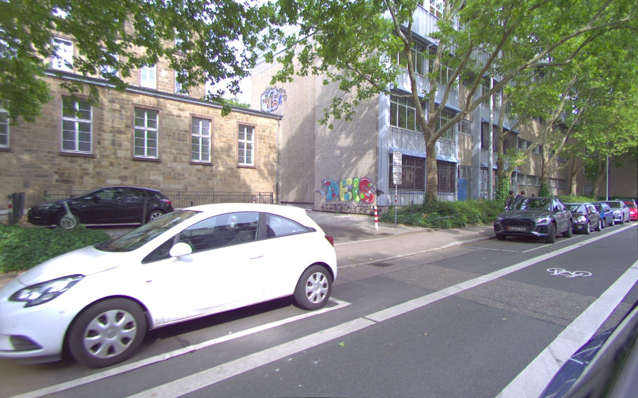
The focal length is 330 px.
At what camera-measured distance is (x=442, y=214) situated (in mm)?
15950

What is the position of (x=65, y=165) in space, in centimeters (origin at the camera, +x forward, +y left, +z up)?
(1832, 1384, 157)

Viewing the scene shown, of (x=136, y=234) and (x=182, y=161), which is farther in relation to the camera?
(x=182, y=161)

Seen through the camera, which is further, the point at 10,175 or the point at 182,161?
the point at 182,161

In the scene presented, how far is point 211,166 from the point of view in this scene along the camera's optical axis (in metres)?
23.8

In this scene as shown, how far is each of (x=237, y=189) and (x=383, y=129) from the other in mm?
11909

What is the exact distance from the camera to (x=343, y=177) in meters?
22.0

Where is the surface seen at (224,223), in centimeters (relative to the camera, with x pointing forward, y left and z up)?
(490, 135, -40)

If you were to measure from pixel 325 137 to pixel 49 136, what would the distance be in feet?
53.0

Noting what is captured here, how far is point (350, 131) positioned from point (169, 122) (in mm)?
11994

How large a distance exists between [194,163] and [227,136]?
3.17m

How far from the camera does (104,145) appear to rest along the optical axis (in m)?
19.5

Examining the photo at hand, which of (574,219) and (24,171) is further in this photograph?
(24,171)

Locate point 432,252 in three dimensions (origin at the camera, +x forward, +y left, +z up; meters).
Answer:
(9.46, -3.36, -1.60)

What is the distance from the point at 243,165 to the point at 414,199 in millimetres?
12849

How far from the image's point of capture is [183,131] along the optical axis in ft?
73.7

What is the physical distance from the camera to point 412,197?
70.3ft

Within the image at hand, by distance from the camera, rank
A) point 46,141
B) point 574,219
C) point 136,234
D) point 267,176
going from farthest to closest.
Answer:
point 267,176, point 46,141, point 574,219, point 136,234

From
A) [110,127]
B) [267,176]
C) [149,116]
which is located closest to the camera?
[110,127]

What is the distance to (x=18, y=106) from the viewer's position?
38.2 ft

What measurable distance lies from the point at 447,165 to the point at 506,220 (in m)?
12.3

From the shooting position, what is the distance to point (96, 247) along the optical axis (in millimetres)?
3963

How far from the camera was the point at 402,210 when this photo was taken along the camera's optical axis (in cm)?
1736
